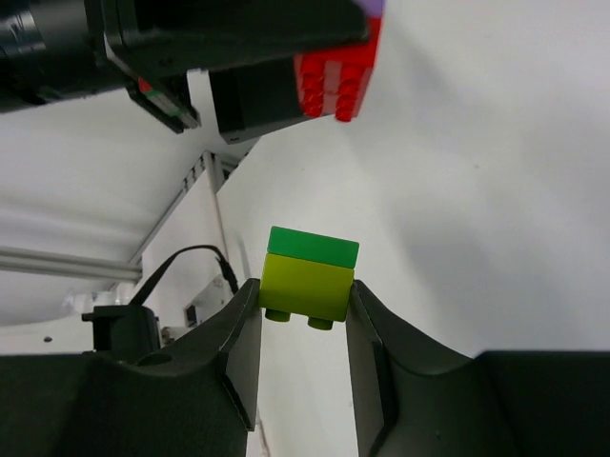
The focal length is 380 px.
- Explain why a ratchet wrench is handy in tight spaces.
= It can turn a bolt with short back-and-forth swings without being lifted off and refitted each time.
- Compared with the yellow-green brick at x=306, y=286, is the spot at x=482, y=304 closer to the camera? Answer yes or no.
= no
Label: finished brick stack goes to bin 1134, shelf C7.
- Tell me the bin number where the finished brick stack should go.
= The finished brick stack should go to bin 1134.
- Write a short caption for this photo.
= A black robot gripper holds a green and yellow brick over a white surface while another holds a red one nearby.
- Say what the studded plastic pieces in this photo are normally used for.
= Building toy models
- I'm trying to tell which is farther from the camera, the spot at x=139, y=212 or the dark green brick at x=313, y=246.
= spot at x=139, y=212
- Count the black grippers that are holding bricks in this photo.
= Two grippers.
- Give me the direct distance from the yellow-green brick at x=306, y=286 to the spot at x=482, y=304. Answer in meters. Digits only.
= 0.189
